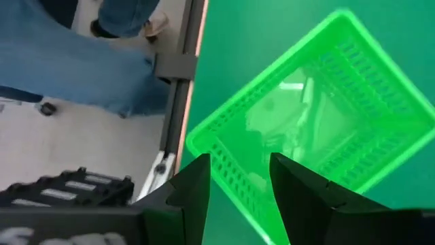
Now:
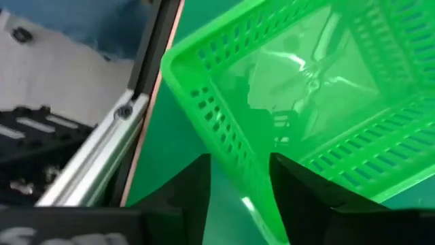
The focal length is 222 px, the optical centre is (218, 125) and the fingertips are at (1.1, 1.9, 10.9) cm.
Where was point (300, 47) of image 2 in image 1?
[275, 105]
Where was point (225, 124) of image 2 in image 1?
[231, 168]
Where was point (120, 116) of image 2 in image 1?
[157, 171]
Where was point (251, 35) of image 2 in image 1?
[241, 107]
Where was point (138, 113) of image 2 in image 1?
[170, 168]
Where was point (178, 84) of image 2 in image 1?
[199, 150]
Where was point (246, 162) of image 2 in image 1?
[250, 193]
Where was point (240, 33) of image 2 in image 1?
[232, 107]
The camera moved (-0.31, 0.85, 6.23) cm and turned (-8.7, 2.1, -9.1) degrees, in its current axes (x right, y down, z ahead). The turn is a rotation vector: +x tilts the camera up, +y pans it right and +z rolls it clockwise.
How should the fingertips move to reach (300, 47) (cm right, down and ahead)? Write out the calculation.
In image 1: (275, 105)
Lens distortion: small
Without the rotation = (275, 105) rotated by (8.7, -2.1, 9.1) degrees = (273, 80)
Disparity in y = 80 - 47 = 33 px
Pixels from centre = 80 - 125 = -45 px
Depth = (focal length · move down - pixels from centre · move ahead) / disparity = (222 · 0.85 - (-45) · 6.23) / 33 = (188.7 - (-280.35)) / 33 = 469.05 / 33 = 14.2 cm
Right of the camera = (x - centre x) · depth / focal length = (300 - 218) · 14.2 / 222 = 5.2 cm
Down from the camera = (y - centre y) · depth / focal length = (47 - 125) · 14.2 / 222 = -5.0 cm
From the fingertips = (right, down, depth) - fingertips = (5.2, -5.0, 14.2) - (1.1, 1.9, 10.9) = (4.1, -6.9, 3.3) cm
Between the fingers? no
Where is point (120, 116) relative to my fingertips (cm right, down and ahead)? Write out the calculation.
In image 1: (157, 171)
Lens distortion: small
Without the rotation = (157, 171) rotated by (8.7, -2.1, 9.1) degrees = (145, 126)
Disparity in x = 145 - 120 = 25 px
Pixels from centre = 145 - 218 = -73 px
Depth = (focal length · move right - pixels from centre · move ahead) / disparity = (222 · (-0.31) - (-73) · 6.23) / 25 = (-68.82 - (-454.79)) / 25 = 385.97 / 25 = 15.4 cm
Right of the camera = (x - centre x) · depth / focal length = (120 - 218) · 15.4 / 222 = -6.8 cm
Down from the camera = (y - centre y) · depth / focal length = (116 - 125) · 15.4 / 222 = -0.6 cm
From the fingertips = (right, down, depth) - fingertips = (-6.8, -0.6, 15.4) - (1.1, 1.9, 10.9) = (-7.9, -2.5, 4.5) cm
Between the fingers? no
